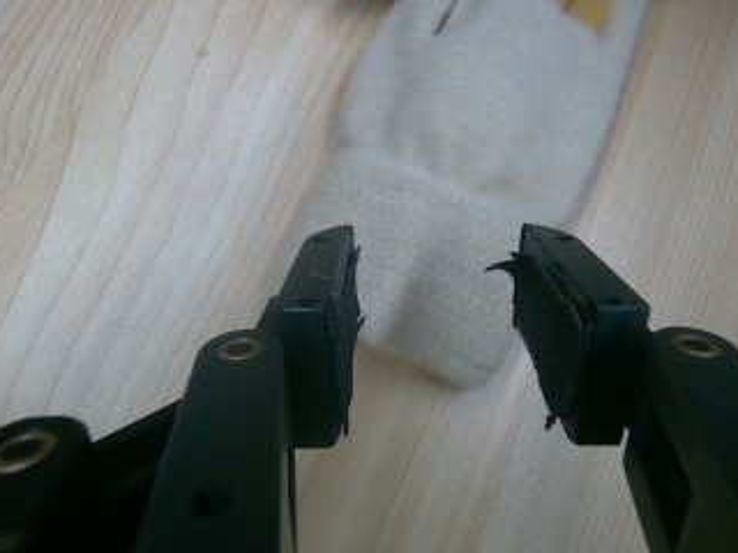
Question: How far does the camera sit from point 72,95, in inches?
Answer: 6.9

Question: What's the 3D distance the wooden table at 88,173 to point 236,127, in inches?
Answer: 1.9

Question: Please tell me the depth of point 79,300 as seen from the camera. Report lengths in inches.
Answer: 6.2

Question: Which is farther from the spot the photo was taken from, point 630,342 or the wooden table at 88,173?
Answer: wooden table at 88,173

